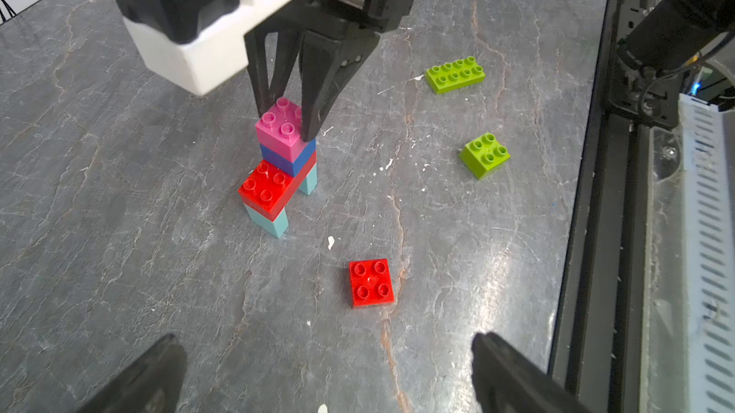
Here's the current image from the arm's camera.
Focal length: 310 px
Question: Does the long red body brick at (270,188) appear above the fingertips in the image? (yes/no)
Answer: Yes.

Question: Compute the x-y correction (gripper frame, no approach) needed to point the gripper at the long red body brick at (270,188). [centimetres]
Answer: Move the gripper 4.4 cm left and 2.9 cm down.

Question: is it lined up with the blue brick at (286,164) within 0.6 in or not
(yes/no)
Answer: No

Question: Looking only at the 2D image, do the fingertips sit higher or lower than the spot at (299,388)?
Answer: The fingertips are higher in the 2D image.

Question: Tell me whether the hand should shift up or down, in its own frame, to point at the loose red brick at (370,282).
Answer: In the gripper's frame, the vertical direction toward the loose red brick at (370,282) is down.

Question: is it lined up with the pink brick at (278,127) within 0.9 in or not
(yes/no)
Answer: No

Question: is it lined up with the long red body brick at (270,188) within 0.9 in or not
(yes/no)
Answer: No

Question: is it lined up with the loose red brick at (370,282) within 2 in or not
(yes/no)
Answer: No

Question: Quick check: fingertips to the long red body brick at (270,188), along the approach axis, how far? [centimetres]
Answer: Estimated 14.2 cm.

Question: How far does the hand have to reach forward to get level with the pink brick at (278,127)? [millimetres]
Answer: Around 143 mm forward.

